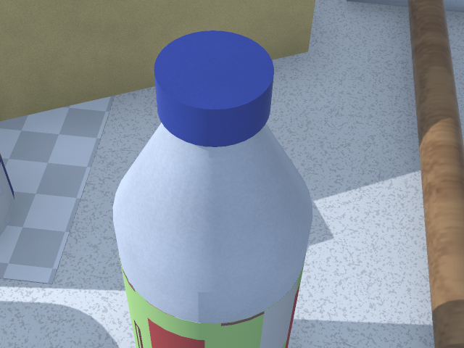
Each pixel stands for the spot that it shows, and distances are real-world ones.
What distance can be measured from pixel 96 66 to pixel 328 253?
0.585ft

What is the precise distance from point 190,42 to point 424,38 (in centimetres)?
30.0

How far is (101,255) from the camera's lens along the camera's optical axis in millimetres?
348

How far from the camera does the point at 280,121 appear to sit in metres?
0.416

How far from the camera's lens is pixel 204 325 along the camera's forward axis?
204 mm

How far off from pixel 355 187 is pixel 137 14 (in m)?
0.161

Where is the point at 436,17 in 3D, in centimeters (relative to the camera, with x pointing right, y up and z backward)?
(13.7, 10.5, -44.8)

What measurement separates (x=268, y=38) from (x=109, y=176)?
0.141m

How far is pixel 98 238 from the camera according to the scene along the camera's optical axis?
35.5 cm

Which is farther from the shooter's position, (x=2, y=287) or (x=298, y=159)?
(x=298, y=159)

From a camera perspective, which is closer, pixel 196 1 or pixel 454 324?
pixel 454 324

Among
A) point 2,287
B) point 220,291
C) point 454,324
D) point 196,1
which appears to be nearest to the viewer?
point 220,291

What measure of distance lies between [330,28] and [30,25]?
0.214 meters

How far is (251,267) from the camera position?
0.189m

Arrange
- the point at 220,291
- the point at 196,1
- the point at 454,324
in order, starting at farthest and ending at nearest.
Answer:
the point at 196,1
the point at 454,324
the point at 220,291

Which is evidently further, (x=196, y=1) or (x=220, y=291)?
(x=196, y=1)

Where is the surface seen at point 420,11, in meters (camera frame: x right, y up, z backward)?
(0.128, 0.111, -0.456)

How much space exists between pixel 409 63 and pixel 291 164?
0.931ft

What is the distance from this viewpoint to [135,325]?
23.6 cm

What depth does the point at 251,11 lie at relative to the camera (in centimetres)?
41.6

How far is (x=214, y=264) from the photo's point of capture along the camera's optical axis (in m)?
0.186

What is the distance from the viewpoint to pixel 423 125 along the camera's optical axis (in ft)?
1.280

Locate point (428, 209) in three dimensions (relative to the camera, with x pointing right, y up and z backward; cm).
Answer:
(10.3, -1.9, -35.2)
